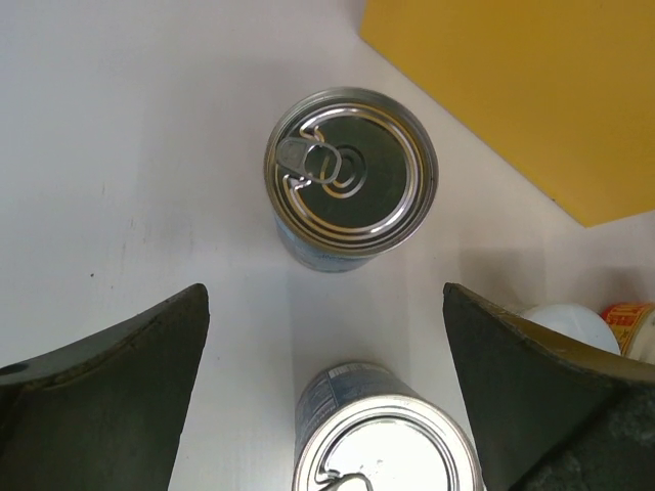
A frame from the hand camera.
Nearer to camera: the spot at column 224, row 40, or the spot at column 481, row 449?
That would be the spot at column 481, row 449.
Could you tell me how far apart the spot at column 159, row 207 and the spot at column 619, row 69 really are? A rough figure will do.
Roughly 12 inches.
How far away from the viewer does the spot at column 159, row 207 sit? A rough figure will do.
The depth is 12 inches.
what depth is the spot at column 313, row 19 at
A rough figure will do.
Approximately 13 inches.
